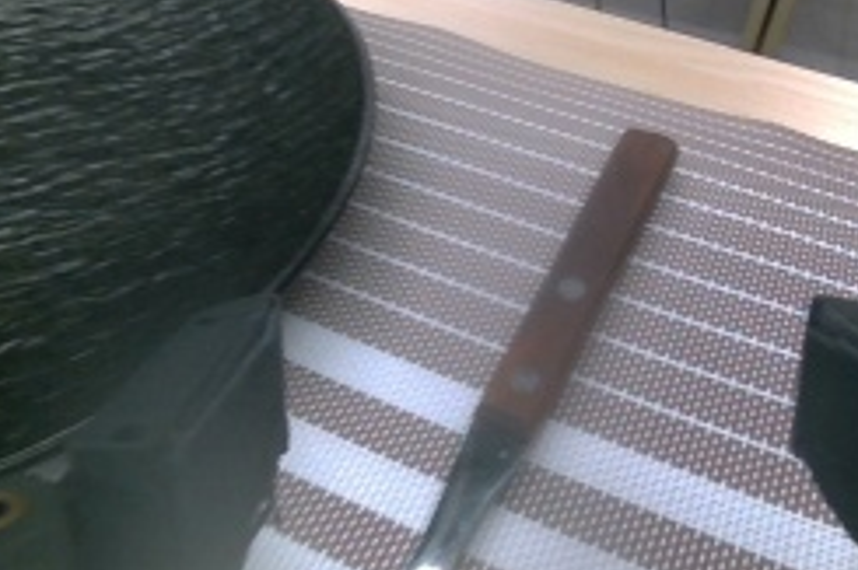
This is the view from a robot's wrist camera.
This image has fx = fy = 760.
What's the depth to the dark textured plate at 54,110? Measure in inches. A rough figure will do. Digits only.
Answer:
8
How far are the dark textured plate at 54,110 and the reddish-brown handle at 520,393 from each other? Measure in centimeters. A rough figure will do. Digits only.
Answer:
15
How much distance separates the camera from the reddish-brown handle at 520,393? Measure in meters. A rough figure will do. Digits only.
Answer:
0.16
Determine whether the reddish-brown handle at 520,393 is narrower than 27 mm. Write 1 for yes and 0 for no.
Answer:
1
